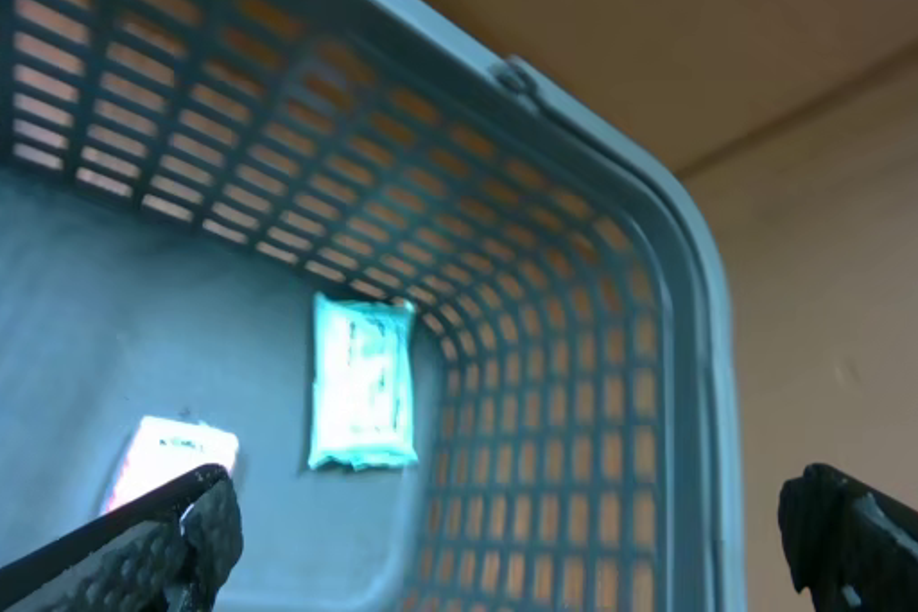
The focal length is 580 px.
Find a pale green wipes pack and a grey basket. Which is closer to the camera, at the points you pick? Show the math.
Pale green wipes pack: at (364, 395), depth ≈ 41.2 cm
Grey basket: at (264, 106), depth ≈ 29.1 cm
Depths: 29.1 < 41.2
Closer to the camera: grey basket
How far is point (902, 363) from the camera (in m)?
0.471
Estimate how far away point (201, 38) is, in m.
0.258
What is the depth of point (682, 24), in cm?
43.8
